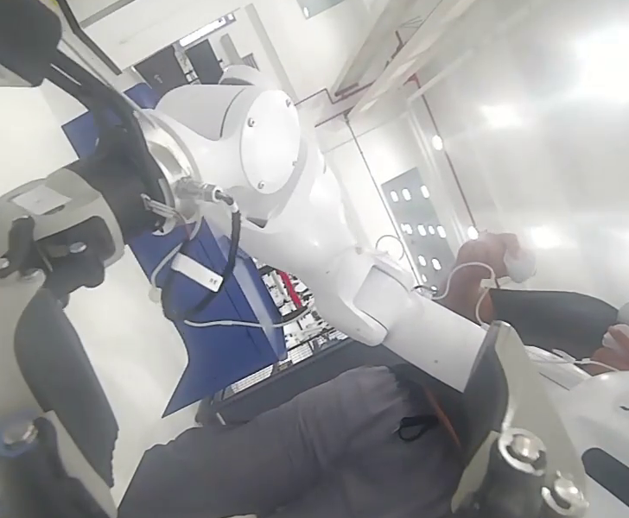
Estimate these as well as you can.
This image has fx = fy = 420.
Operator: The point at x=153, y=28 further away than the point at x=463, y=15? Write 1 for yes and 0 for no.
Robot: 0
Operator: If you measured from the camera, would the point at x=442, y=228 or the point at x=587, y=399 be closer?
Robot: the point at x=587, y=399
Operator: Does the point at x=278, y=22 lie farther from the camera than the point at x=619, y=87? Write 1 for yes and 0 for no.
Robot: 1
